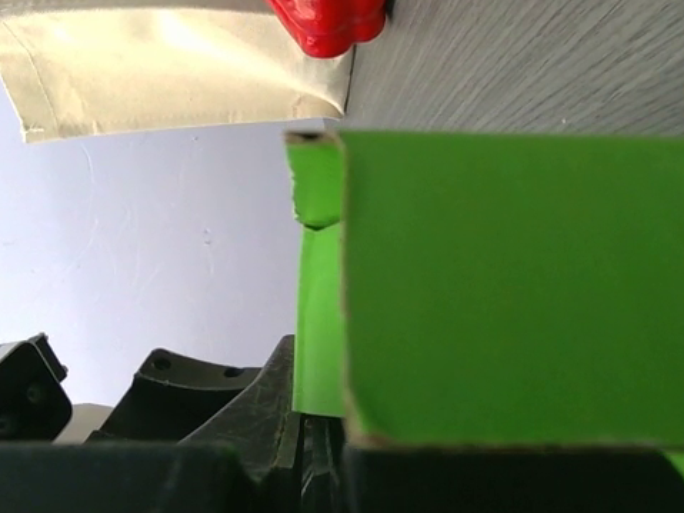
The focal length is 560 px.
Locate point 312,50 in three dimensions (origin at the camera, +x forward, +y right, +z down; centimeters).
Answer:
(29.3, -1.6, -10.6)

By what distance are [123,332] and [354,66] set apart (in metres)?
0.455

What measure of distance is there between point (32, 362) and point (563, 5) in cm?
22.0

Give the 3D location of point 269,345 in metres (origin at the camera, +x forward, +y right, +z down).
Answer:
(0.702, -0.093, 0.113)

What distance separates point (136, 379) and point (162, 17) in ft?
0.776

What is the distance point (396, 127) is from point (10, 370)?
23.0 centimetres

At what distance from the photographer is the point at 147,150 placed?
2.256 ft

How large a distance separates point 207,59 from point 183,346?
0.395 meters

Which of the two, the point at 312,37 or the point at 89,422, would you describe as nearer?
the point at 89,422

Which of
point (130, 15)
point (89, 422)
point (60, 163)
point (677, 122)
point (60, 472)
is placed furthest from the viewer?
point (60, 163)

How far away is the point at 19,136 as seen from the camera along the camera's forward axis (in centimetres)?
67.2

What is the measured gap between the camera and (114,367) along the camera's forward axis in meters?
0.682

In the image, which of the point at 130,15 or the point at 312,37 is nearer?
the point at 312,37

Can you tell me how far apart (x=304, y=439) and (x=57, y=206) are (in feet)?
2.249

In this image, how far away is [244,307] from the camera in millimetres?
699

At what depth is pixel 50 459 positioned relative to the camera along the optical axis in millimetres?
33

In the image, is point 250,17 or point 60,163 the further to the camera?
point 60,163

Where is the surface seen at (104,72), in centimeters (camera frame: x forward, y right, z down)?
(41.3, -17.6, -13.6)

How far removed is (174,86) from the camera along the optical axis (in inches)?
17.11

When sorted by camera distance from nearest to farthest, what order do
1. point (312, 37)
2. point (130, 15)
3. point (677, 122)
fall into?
point (677, 122)
point (312, 37)
point (130, 15)

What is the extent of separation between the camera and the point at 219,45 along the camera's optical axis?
385 millimetres

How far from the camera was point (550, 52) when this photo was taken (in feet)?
0.496

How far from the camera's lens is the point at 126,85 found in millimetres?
426
